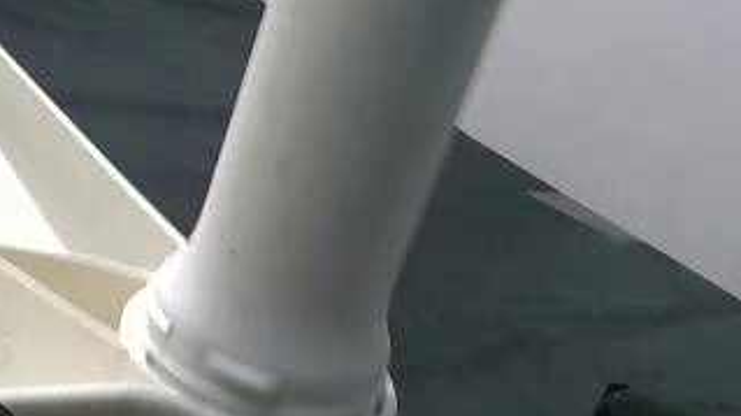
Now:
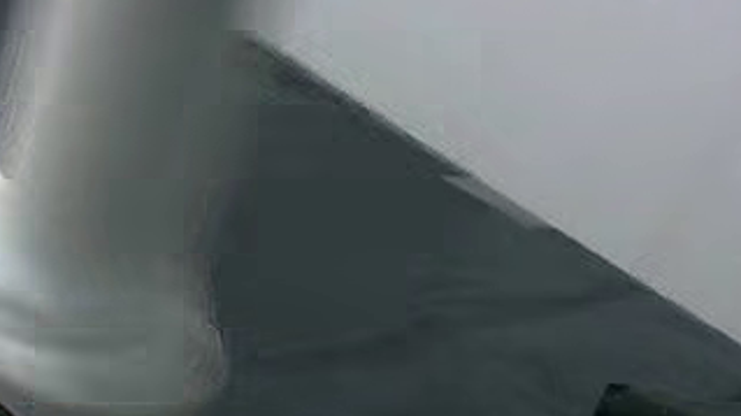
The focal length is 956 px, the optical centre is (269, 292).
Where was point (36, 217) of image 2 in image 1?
[227, 267]
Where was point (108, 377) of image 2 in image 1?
[287, 408]
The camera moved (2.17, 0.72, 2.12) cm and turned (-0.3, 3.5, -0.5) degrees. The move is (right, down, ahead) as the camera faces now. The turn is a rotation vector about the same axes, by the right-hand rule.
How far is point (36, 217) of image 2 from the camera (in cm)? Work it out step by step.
In image 1: (227, 267)
Lens distortion: small
Corrected for the turn = (227, 267) rotated by (0.3, -3.5, 0.5) degrees = (168, 261)
Shift in x = 168 - 36 = 132 px
Pixels from centre = 168 - 269 = -101 px
Depth = (focal length * move right - pixels from centre * move ahead) / shift = (956 * 2.17 - (-101) * 2.12) / 132 = (2074.52 - (-214.12)) / 132 = 2288.64 / 132 = 17.3 cm
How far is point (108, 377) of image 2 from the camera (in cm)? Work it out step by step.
In image 1: (287, 408)
Lens distortion: small
Corrected for the turn = (287, 408) rotated by (0.3, -3.5, 0.5) degrees = (228, 403)
Shift in x = 228 - 108 = 120 px
Pixels from centre = 228 - 269 = -41 px
Depth = (focal length * move right - pixels from centre * move ahead) / shift = (956 * 2.17 - (-41) * 2.12) / 120 = (2074.52 - (-86.92)) / 120 = 2161.44 / 120 = 18.0 cm
